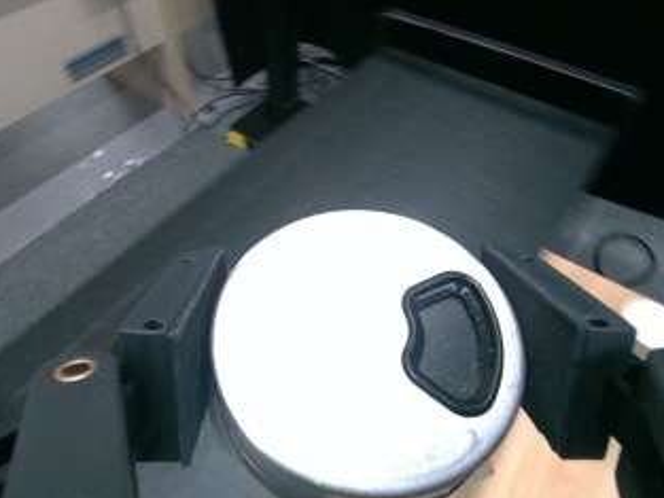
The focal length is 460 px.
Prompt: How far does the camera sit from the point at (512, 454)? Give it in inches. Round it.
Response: 23 inches

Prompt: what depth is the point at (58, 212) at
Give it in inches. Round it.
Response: 64 inches

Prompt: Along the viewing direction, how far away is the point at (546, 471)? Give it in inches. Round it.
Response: 23 inches

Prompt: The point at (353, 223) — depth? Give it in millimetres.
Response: 95 millimetres

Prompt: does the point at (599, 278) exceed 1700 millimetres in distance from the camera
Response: No

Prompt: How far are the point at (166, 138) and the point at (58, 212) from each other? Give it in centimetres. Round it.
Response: 54 centimetres

